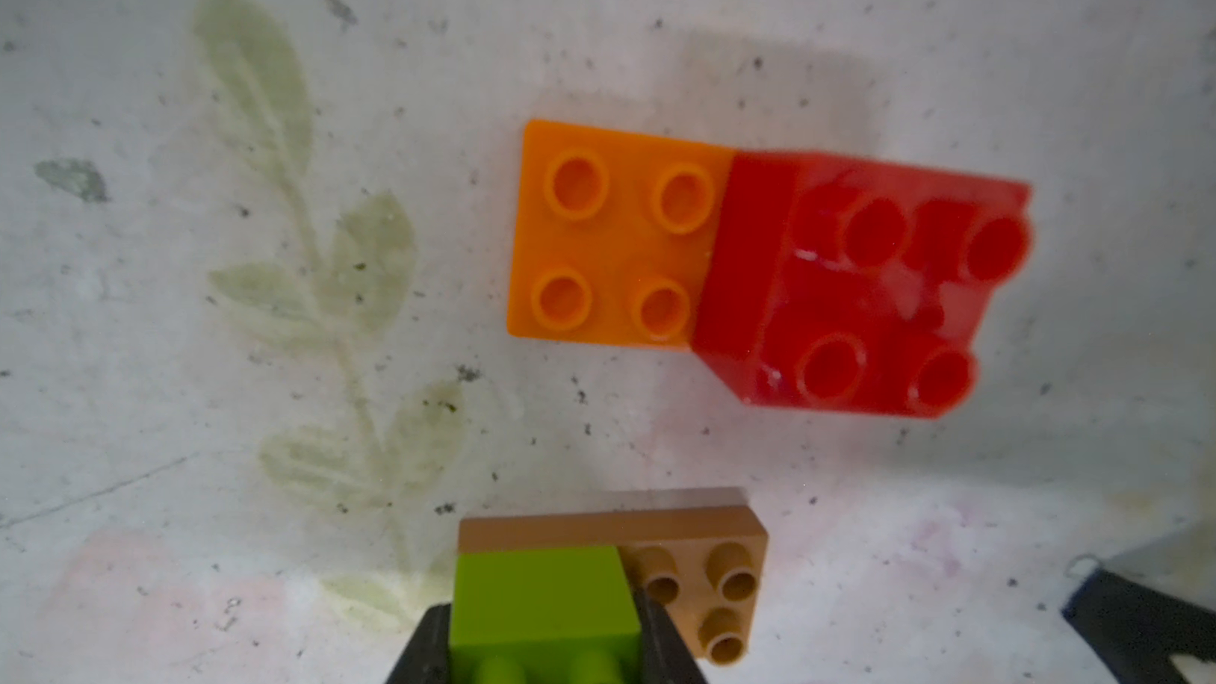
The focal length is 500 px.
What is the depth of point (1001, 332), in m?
0.098
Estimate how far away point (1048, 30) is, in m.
0.080
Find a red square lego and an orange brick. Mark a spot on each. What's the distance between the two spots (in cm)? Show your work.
Red square lego: pixel (863, 257), depth ~ 5.9 cm
Orange brick: pixel (619, 201), depth ~ 7.3 cm
Gap across the image ~ 2.8 cm
Depth gap = 7.3 - 5.9 = 1.4 cm
Total distance = sqrt(gap across the image**2 + depth gap**2) = sqrt(2.8**2 + 1.4**2) = 3.1 cm
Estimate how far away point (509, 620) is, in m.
0.083
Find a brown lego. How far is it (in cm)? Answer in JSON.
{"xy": [694, 553], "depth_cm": 10.0}
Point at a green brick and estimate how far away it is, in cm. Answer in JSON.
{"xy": [544, 640], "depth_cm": 8.1}
